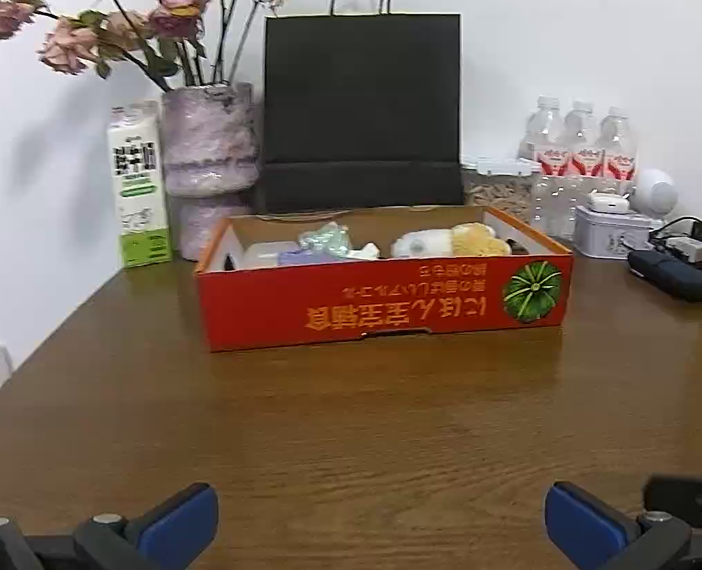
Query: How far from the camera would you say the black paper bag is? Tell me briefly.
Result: Depth: 0.631 meters.
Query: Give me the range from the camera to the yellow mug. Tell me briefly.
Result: This photo doesn't show any yellow mug.
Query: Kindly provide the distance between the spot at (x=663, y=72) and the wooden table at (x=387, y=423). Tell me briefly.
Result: approx 0.774 meters
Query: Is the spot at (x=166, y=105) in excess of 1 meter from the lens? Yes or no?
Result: no
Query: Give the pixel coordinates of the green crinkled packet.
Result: (x=327, y=240)
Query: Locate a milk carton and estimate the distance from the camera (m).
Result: (x=137, y=185), 0.664 meters
